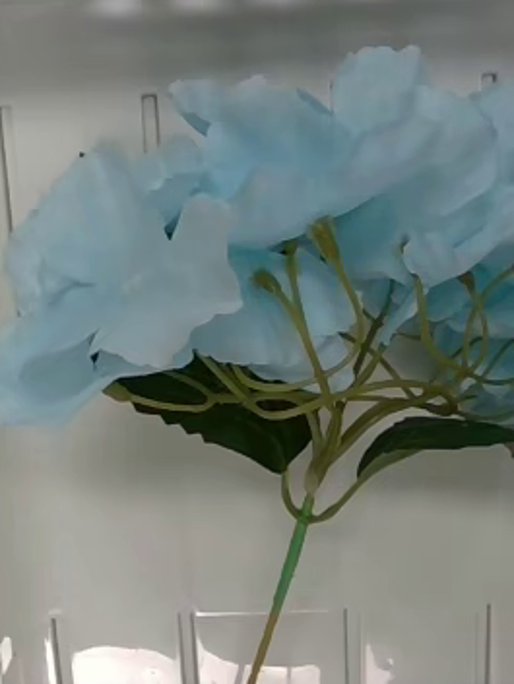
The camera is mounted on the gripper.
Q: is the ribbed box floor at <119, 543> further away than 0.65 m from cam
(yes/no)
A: no
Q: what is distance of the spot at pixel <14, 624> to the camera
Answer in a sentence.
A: That's 0.271 m.
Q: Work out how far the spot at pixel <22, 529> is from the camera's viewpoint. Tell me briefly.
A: 0.267 m.
